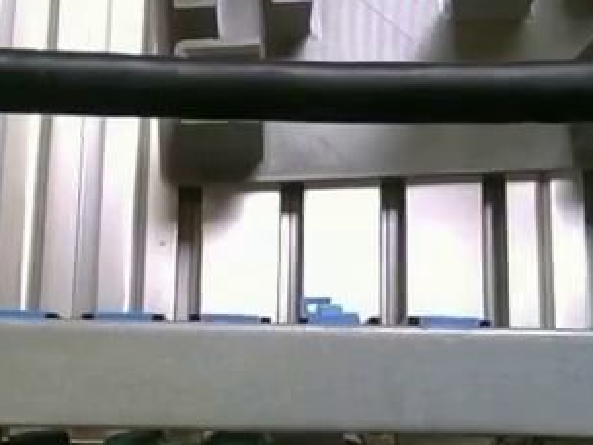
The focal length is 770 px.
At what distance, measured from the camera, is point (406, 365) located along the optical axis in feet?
0.387

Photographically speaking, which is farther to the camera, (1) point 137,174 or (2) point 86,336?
(1) point 137,174

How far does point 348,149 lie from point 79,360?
0.204 m

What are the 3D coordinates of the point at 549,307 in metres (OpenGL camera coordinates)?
(0.097, -0.033, -0.300)

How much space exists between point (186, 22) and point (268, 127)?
0.163 feet

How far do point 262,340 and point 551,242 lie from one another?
216 millimetres

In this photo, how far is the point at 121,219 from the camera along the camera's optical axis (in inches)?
11.68

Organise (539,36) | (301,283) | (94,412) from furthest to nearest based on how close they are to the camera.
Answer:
1. (539,36)
2. (301,283)
3. (94,412)

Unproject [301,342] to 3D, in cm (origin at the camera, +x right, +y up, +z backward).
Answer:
(0.1, -1.8, -11.7)

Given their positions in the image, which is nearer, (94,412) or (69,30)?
(94,412)

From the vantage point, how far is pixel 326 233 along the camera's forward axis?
0.301 meters

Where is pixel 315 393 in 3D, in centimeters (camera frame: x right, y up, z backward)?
(0.3, -2.6, -11.6)

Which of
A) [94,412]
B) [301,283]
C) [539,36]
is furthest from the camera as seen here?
[539,36]

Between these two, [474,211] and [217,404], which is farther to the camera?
[474,211]

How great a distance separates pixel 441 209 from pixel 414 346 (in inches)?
7.59

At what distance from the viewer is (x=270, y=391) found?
11.5cm

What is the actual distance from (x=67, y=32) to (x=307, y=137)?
4.21 inches

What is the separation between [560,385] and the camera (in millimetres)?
120

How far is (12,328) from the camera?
0.377 ft

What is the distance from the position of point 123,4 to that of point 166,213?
89 millimetres

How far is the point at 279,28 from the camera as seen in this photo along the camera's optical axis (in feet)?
1.008

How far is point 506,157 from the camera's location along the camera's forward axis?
1.014 feet

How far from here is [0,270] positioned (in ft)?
0.945
